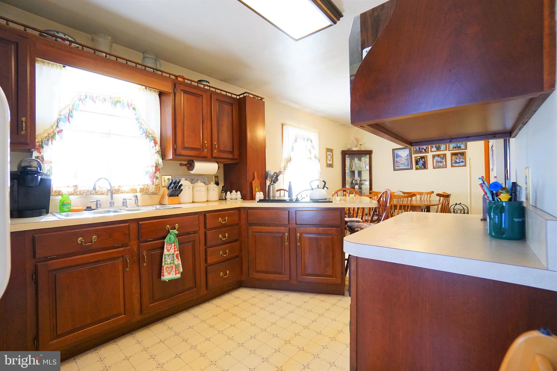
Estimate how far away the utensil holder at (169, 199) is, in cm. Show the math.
Endpoints: (159, 198), (179, 198)
Actual span ≈ 20.0 cm
Span in pixels = 179 − 159 = 20 px
Focal length ≈ 230 px
Depth = focal length × actual span ÷ span in pixels = 230 × 20.0 ÷ 20 = 230.0 cm
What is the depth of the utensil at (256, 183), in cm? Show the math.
Endpoints: (255, 171), (255, 199)
Actual span ≈ 33.4 cm
Span in pixels = 199 − 171 = 28 px
Depth = focal length × actual span ÷ span in pixels = 230 × 33.4 ÷ 28 = 274.4 cm
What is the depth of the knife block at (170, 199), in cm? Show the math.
Endpoints: (159, 197), (179, 197)
Actual span ≈ 19.9 cm
Span in pixels = 179 − 159 = 20 px
Depth = focal length × actual span ÷ span in pixels = 230 × 19.9 ÷ 20 = 228.8 cm
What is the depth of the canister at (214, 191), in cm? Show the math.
Endpoints: (213, 182), (213, 201)
Actual span ≈ 22.0 cm
Span in pixels = 201 − 182 = 19 px
Depth = focal length × actual span ÷ span in pixels = 230 × 22.0 ÷ 19 = 266.3 cm
